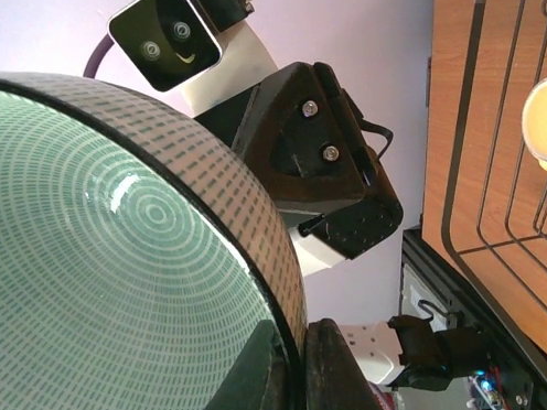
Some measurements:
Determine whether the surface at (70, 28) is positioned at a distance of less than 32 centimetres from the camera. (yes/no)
no

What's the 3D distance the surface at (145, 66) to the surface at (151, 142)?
14.6 centimetres

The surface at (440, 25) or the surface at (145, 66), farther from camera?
the surface at (440, 25)

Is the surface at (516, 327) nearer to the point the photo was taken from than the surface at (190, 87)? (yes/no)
no

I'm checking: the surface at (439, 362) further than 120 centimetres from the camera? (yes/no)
no

